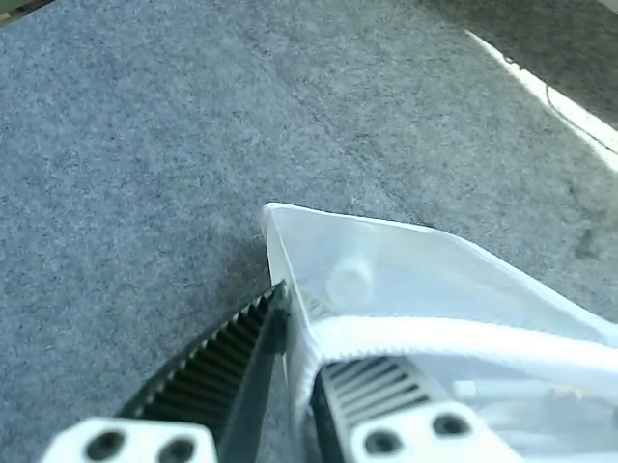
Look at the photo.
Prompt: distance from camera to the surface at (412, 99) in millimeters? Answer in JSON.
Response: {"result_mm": 360}

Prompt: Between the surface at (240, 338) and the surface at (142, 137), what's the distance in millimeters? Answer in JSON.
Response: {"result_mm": 271}

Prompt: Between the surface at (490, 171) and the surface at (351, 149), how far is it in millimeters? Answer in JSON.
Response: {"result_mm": 108}

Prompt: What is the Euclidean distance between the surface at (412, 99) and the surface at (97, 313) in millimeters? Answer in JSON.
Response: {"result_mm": 285}

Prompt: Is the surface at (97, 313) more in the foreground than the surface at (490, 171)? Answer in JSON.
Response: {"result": true}

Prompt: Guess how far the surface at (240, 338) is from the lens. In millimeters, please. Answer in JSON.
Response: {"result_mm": 108}

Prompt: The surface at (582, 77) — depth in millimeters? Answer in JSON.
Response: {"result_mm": 379}

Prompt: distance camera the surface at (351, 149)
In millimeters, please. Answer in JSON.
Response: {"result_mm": 339}

